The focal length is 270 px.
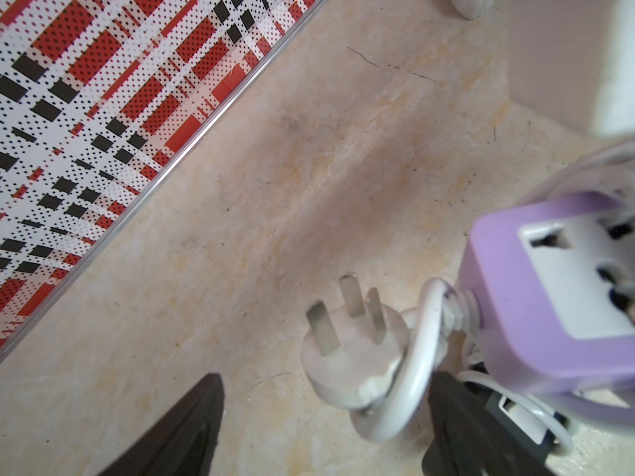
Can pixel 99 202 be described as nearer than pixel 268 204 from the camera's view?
No

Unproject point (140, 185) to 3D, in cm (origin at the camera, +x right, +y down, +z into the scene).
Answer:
(-30.8, -8.7, 47.5)

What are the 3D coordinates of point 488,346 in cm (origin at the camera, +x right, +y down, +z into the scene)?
(5.5, 3.2, 8.4)

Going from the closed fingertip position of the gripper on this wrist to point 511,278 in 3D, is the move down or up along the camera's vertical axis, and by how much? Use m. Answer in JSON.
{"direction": "up", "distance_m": 0.038}

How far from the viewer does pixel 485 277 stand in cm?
8.2

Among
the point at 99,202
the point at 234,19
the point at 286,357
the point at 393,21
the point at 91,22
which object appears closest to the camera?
the point at 286,357

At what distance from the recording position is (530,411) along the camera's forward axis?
0.170m

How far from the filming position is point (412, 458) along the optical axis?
0.238m

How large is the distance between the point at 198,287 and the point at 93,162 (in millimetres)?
251

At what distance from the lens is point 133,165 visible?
17.90 inches

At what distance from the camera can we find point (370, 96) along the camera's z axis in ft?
1.178

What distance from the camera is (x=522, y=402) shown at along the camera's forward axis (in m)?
0.171

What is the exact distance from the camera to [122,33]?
346 mm

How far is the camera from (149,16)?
13.91 inches

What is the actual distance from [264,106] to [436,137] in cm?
25.8

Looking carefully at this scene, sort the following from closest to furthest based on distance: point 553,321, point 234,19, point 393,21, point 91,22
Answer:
point 553,321, point 91,22, point 393,21, point 234,19

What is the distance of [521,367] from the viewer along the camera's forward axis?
69 millimetres

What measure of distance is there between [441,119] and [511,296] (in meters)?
0.298

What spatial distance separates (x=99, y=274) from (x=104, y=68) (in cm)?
27.5

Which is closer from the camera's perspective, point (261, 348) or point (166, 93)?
point (261, 348)

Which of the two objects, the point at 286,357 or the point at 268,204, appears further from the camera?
the point at 268,204

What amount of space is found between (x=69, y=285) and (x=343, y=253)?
1.522 feet

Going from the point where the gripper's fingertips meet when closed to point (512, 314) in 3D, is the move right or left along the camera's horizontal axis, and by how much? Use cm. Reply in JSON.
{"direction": "right", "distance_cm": 5.2}

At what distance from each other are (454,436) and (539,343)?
0.121 feet

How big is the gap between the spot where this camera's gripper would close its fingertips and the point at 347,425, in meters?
0.208

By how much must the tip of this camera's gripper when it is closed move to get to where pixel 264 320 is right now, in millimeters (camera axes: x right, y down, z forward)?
(-65, 41, 223)

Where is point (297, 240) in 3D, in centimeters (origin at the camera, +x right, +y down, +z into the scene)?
(-2.5, 0.2, 33.4)
